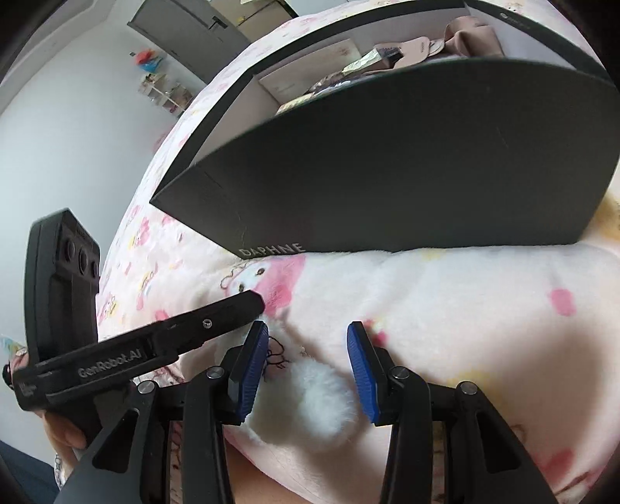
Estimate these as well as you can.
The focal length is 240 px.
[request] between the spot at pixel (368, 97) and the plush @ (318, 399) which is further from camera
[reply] the plush @ (318, 399)
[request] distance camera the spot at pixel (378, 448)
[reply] ~7.8 cm
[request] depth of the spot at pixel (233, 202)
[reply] ~14.2 cm
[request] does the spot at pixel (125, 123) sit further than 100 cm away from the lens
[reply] yes
